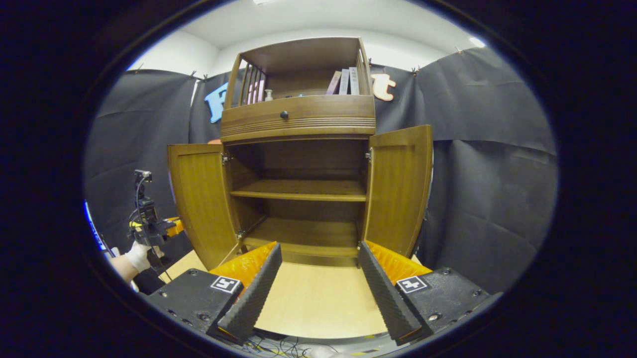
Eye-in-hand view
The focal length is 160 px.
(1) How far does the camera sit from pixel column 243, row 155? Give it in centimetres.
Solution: 66.8
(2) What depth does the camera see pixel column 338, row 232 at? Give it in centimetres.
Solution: 76.1
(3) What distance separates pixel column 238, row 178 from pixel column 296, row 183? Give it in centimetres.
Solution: 27.0
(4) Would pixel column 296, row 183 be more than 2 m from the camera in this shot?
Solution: Nope.
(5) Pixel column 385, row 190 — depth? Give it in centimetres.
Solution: 36.9
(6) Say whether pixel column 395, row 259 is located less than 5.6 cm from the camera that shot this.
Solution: Nope.
